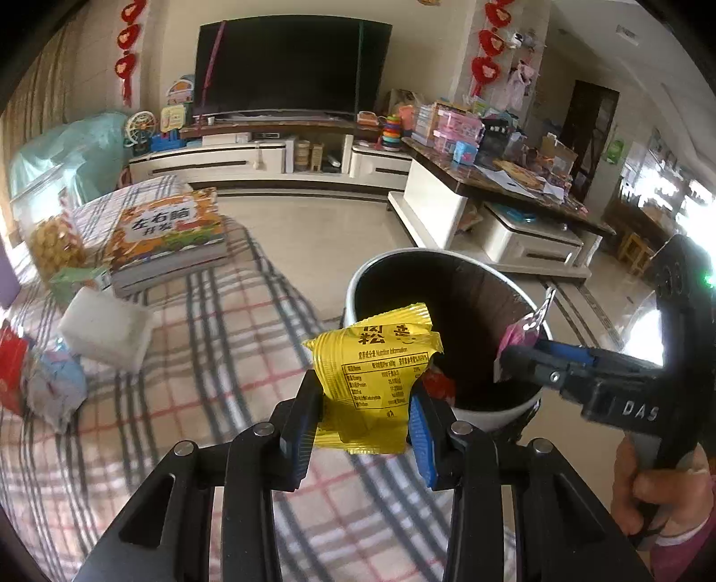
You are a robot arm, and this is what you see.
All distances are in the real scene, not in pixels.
distance the point at (x=252, y=93) to the point at (x=191, y=419)	1825 mm.
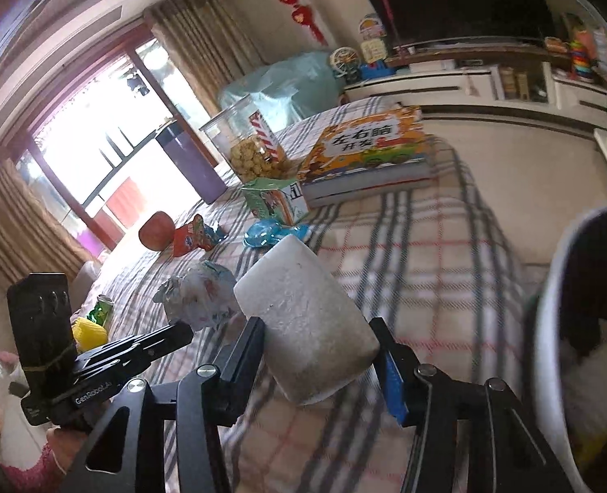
distance the point at (x=387, y=232) to the point at (x=260, y=119)	287 mm.
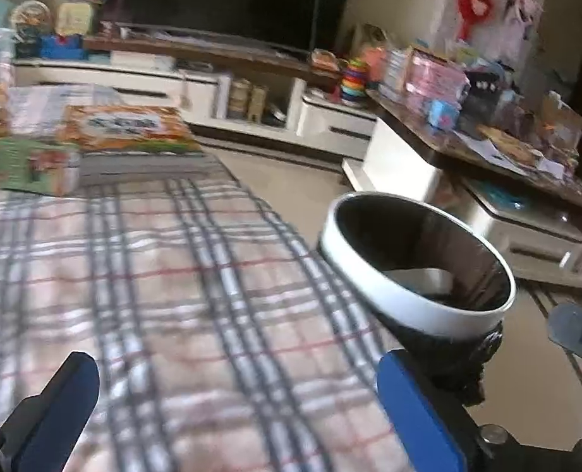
distance the point at (x=202, y=243) to the point at (x=522, y=74)	2493 mm.
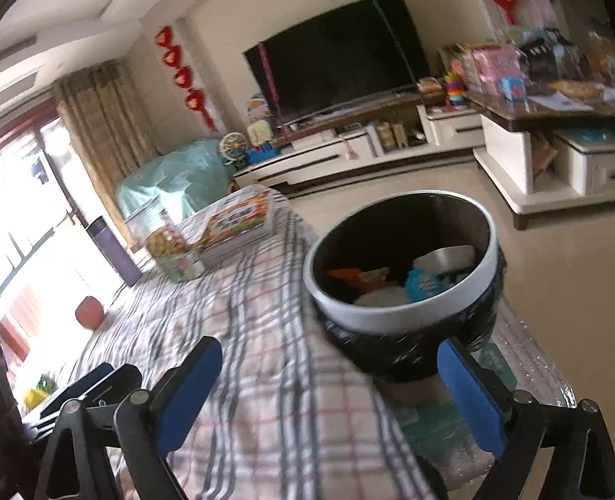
distance the point at (x=317, y=134) to the point at (x=155, y=103)	1906 mm.
